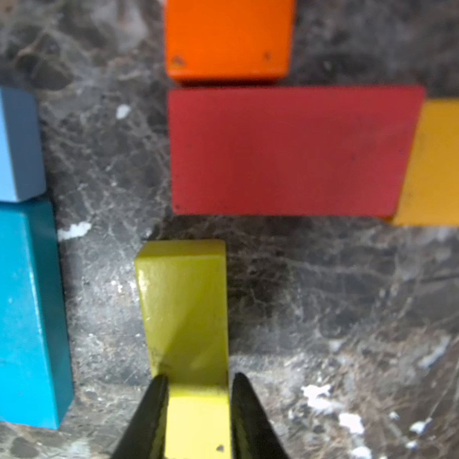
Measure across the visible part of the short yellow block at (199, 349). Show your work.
Physical span ≈ 2.6 cm
Edges: (148, 351), (227, 349)
Span in the image = √((227 − 148)² + (351 − 349)²) = 79 px
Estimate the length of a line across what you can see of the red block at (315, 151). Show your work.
Physical span ≈ 6.1 cm
Edges: (170, 153), (409, 151)
Span in the image = √((409 − 170)² + (153 − 151)²) = 239 px
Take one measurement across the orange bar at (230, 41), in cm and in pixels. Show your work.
Physical span ≈ 2.9 cm
Edges: (165, 41), (290, 41)
Span in the image = 290 − 165 = 125 px
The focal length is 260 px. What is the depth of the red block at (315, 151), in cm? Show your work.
Depth = focal length × physical span / span in the image = 260 × 6.1 / 239 = 6.6 cm
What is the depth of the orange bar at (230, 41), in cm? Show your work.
Depth = focal length × physical span / span in the image = 260 × 2.9 / 125 = 6.0 cm
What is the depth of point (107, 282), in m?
0.101
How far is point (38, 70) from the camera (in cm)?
7.7
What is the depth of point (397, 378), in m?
0.105
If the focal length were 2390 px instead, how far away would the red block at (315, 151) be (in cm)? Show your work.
Depth = focal length × physical span / span in the image = 2390 × 6.1 / 239 = 61.0 cm
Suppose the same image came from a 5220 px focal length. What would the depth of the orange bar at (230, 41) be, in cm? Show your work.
Depth = focal length × physical span / span in the image = 5220 × 2.9 / 125 = 121.1 cm
